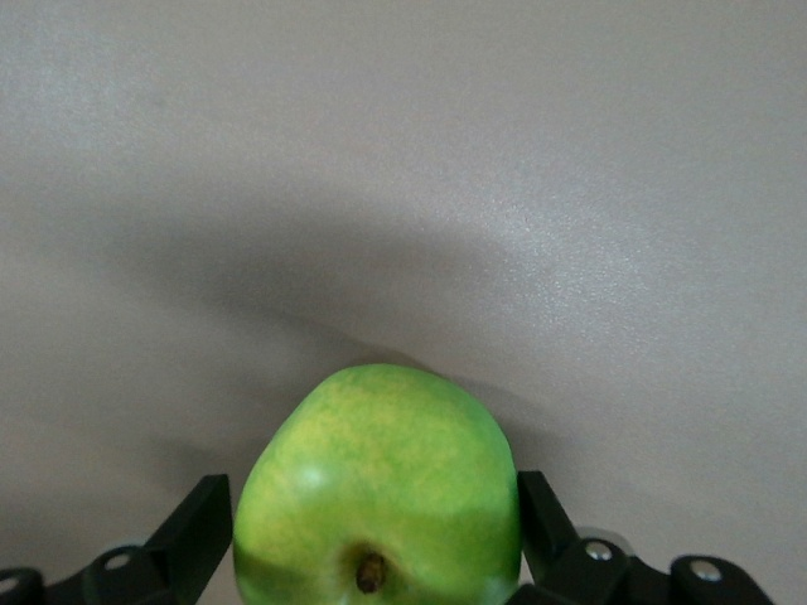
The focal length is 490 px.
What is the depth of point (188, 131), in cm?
16.6
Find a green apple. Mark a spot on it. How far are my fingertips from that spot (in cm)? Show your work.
Where the fingertips would meet: pixel (374, 482), depth ~ 16.4 cm
Green apple: pixel (380, 498), depth ~ 11.4 cm
Forward = object depth - fingertip depth = 11.4 - 16.4 = -5.0 cm
Right of the fingertips ~ 0.5 cm
Down from the fingertips ~ -1.4 cm
Total distance = sqrt(forward**2 + right**2 + down**2) = sqrt((-5.0)**2 + 0.5**2 + (-1.4)**2) = 5.2 cm
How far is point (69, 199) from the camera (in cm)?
17.2
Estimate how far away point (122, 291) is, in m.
0.17
